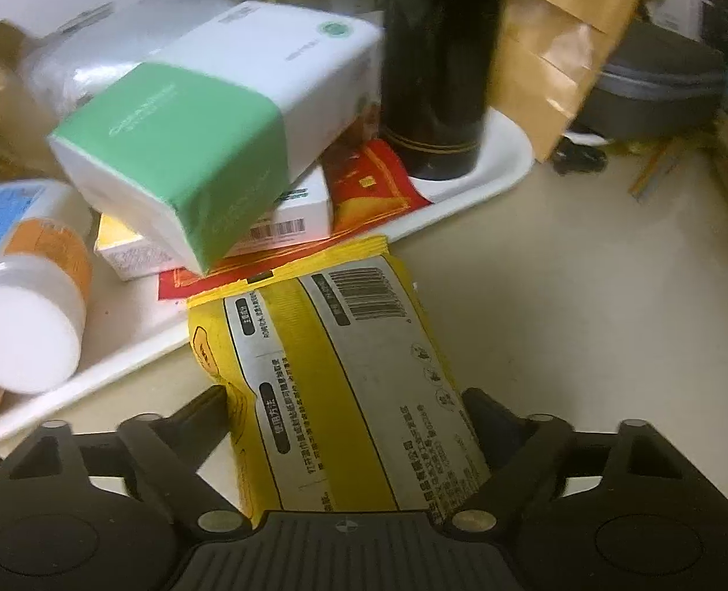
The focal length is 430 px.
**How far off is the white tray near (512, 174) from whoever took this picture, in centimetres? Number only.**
22.6

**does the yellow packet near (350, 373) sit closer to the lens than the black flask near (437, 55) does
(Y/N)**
Y

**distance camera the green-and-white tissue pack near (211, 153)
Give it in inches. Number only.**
5.0

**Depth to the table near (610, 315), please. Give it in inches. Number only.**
7.4

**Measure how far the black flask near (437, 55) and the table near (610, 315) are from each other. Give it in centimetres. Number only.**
15.4

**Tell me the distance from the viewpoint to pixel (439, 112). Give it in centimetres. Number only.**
21.0

